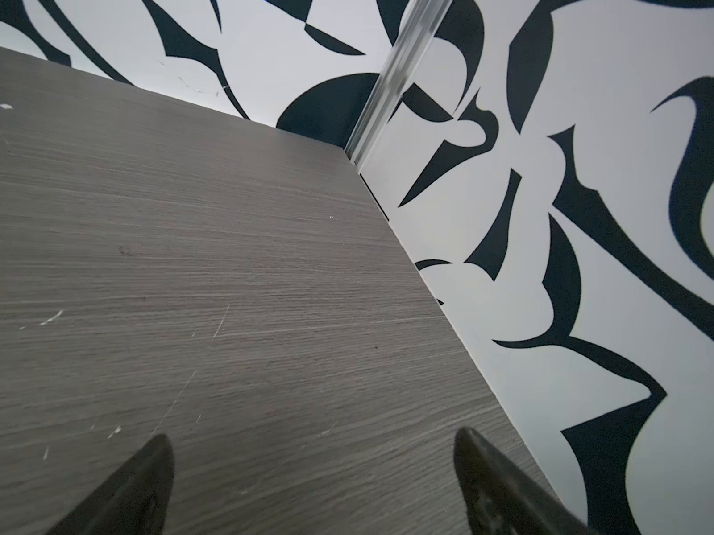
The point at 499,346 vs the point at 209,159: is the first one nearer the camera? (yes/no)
No
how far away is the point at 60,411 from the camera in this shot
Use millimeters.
~127mm
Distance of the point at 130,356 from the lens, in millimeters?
~155mm
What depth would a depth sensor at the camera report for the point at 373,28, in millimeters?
~448mm
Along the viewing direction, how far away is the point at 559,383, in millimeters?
~322mm
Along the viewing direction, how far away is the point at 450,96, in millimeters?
~420mm
